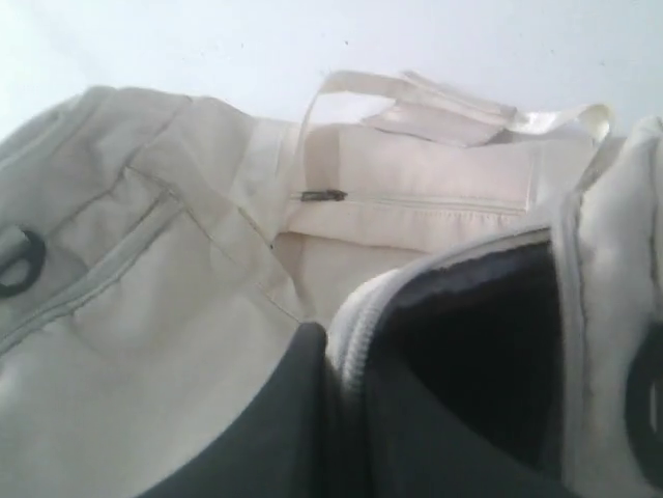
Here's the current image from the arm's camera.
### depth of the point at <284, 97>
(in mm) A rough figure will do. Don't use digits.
five hundred forty-four millimetres

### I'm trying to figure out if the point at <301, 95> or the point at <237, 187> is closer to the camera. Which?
the point at <237, 187>

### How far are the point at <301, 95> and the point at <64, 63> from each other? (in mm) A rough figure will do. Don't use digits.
three hundred seventy-one millimetres

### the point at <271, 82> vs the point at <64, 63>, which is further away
the point at <64, 63>

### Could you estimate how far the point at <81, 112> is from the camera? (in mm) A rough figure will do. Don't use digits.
four hundred millimetres

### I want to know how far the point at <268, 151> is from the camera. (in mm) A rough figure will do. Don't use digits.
four hundred fifty-four millimetres

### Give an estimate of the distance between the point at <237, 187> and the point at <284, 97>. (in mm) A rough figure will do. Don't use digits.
one hundred fifty-four millimetres

